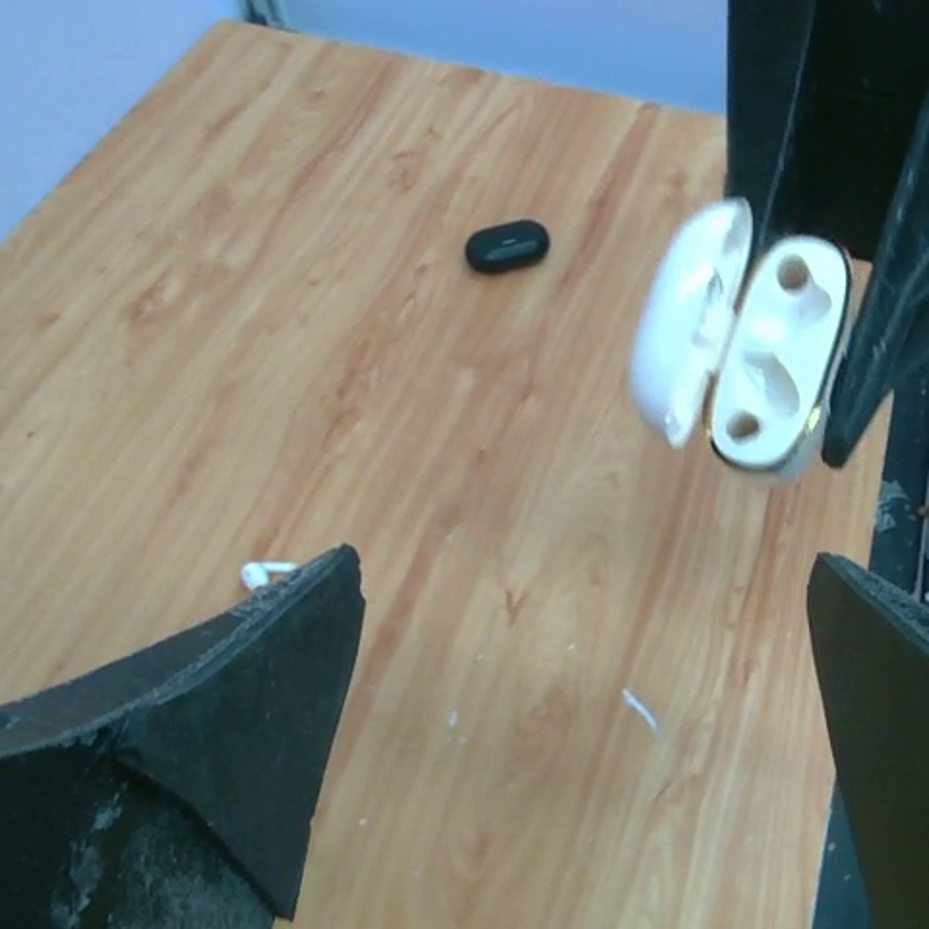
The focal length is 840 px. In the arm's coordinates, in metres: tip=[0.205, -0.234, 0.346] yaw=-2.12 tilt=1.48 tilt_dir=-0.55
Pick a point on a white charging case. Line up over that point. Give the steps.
White charging case: at (744, 324)
Where the gripper would land: (597, 868)
Gap right in the picture ≈ 0.034 m
Gap up in the picture ≈ 0.057 m
Picture right, in the arm's axes = (cos(yaw), sin(yaw)) = (cos(-2.12), sin(-2.12)) = (-0.522, -0.853)
Picture up, in the arm's axes = (-sin(yaw), cos(yaw)) = (0.853, -0.522)
Move = gap right · picture right + gap up · picture up = 0.034 · (-0.522, -0.853) + 0.057 · (0.853, -0.522) = (0.031, -0.059) m
Target = tip + move = (0.205, -0.234) + (0.031, -0.059) = (0.236, -0.293) m
Distance to move = √(0.031² + (-0.059)²) = 0.067 m
Already lined up (within 0.02 m)? 0.067 ≥ 0.02, so no
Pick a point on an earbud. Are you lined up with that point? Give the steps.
Earbud: at (248, 569)
Where the gripper would land: (597, 868)
Gap right in the picture ≈ -0.212 m
Gap up in the picture ≈ 0.164 m
Picture right, in the arm's axes = (cos(yaw), sin(yaw)) = (cos(-2.12), sin(-2.12)) = (-0.522, -0.853)
Picture up, in the arm's axes = (-sin(yaw), cos(yaw)) = (0.853, -0.522)
Move = gap right · picture right + gap up · picture up = -0.212 · (-0.522, -0.853) + 0.164 · (0.853, -0.522) = (0.251, 0.095) m
Target = tip + move = (0.205, -0.234) + (0.251, 0.095) = (0.456, -0.139) m
Distance to move = √(0.251² + 0.095²) = 0.268 m
Lined up (within 0.02 m)? 0.268 ≥ 0.02, so no
